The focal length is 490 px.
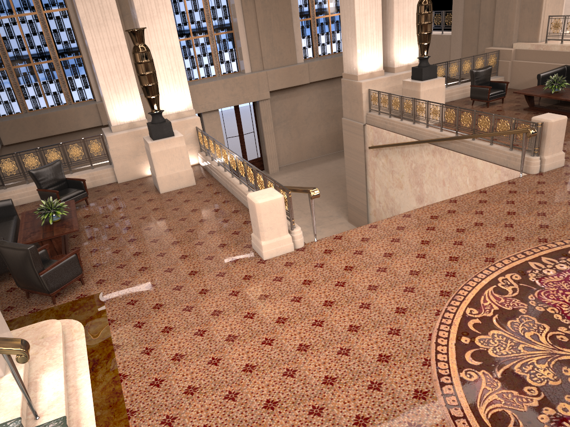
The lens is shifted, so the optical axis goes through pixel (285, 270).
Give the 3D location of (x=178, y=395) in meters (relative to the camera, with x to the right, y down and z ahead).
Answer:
(-0.96, 1.13, 4.42)

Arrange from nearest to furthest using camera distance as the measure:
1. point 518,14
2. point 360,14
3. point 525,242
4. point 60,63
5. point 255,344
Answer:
point 255,344
point 525,242
point 360,14
point 518,14
point 60,63

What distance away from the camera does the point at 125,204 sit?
29.5 feet

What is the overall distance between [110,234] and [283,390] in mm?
4807

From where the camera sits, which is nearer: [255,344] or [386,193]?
[255,344]

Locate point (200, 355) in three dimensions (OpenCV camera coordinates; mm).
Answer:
(-840, 855, 4882)

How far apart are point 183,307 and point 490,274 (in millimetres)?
3504

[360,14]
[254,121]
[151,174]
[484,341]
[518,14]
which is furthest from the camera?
[254,121]

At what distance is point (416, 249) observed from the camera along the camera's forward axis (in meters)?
6.20

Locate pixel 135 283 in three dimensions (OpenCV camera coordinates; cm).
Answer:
(-193, 18, 633)

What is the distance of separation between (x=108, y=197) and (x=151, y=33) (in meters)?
3.32

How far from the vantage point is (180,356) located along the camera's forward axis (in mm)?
4913

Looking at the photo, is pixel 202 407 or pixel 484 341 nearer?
pixel 202 407

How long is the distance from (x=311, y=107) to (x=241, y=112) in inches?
115

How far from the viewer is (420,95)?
10.7 metres

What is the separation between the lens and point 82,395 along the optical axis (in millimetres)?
4576

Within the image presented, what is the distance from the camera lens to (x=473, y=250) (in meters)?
6.01

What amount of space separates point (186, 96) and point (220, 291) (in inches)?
237

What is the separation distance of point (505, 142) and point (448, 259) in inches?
189

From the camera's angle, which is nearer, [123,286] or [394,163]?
[123,286]

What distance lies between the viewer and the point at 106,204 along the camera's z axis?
913cm

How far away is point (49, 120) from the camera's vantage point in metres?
15.2

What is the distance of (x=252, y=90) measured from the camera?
1721 cm
